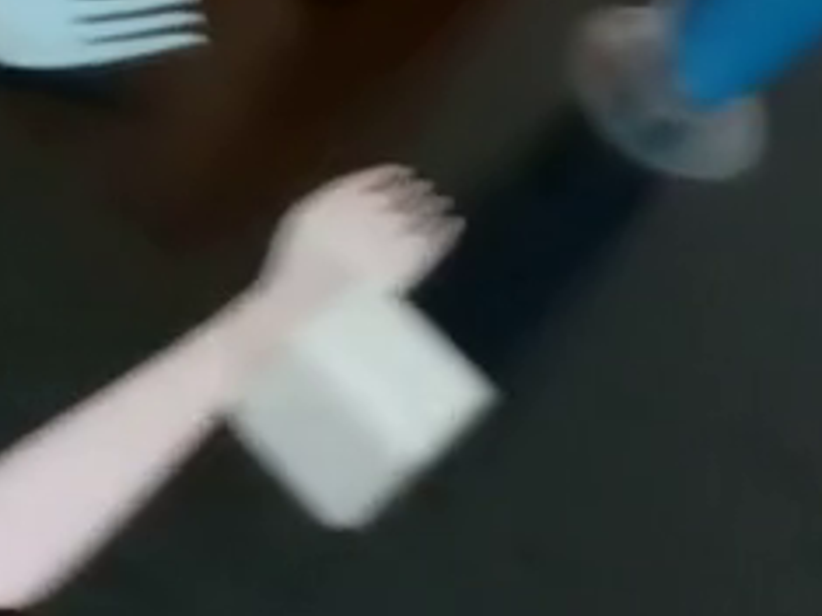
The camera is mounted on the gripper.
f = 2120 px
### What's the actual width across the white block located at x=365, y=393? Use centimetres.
4.1 centimetres.

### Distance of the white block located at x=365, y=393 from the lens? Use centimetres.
39.9 centimetres.

